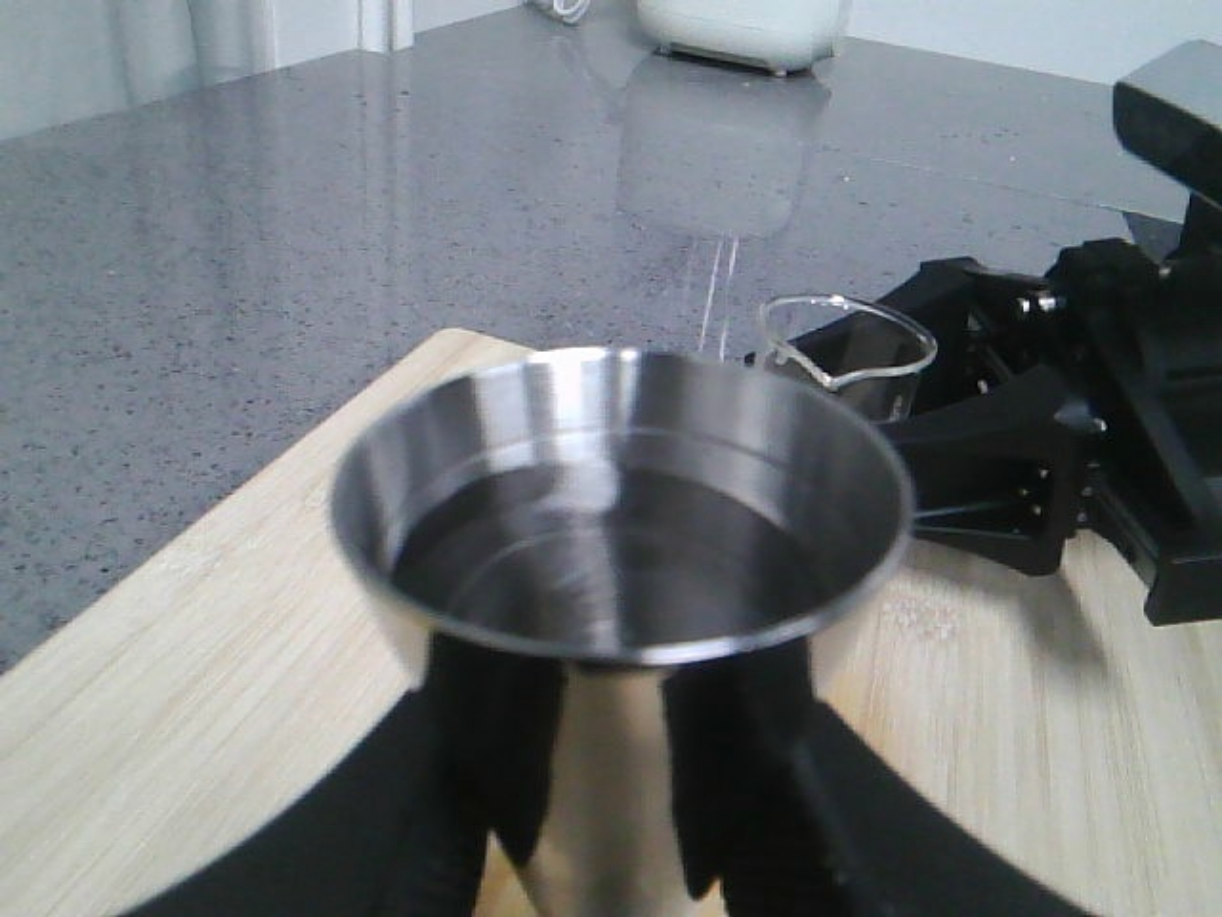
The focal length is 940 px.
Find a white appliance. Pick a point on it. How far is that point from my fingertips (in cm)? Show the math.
Where the fingertips would meet: pixel (609, 687), depth ≈ 11.6 cm
White appliance: pixel (778, 37), depth ≈ 89.3 cm
Ahead = object depth − fingertip depth = 89.3 − 11.6 = 77.7 cm
Right of the fingertips ≈ 15.7 cm
Down from the fingertips ≈ -39.4 cm
Distance = √(ahead² + right² + down²) = √(77.7² + 15.7² + (-39.4)²) = 88.5 cm
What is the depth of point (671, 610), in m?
0.101
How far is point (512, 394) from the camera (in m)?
0.096
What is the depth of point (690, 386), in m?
0.096
